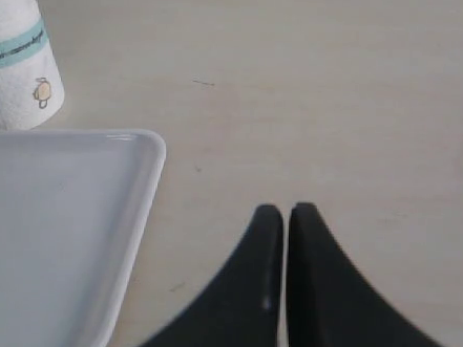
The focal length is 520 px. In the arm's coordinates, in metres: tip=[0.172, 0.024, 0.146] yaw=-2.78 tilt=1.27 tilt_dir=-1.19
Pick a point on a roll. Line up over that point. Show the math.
Roll: pixel (3, 30)
Spot straight below the gripper: below the picture
Error right in the picture ≈ -0.212 m
Error up in the picture ≈ 0.258 m
Picture right, in the arm's axes = (cos(yaw), sin(yaw)) = (cos(-2.78), sin(-2.78)) = (-0.935, -0.354)
Picture up, in the arm's axes = (-sin(yaw), cos(yaw)) = (0.354, -0.935)
Move = error right × picture right + error up × picture up = -0.212 × (-0.935, -0.354) + 0.258 × (0.354, -0.935) = (0.290, -0.166) m
Goal = tip + move = (0.172, 0.024) + (0.290, -0.166) = (0.462, -0.142) m
Distance to move = √(0.290² + (-0.166)²) = 0.334 m
Lined up before moving (within 0.02 m)? 0.334 ≥ 0.02, so no
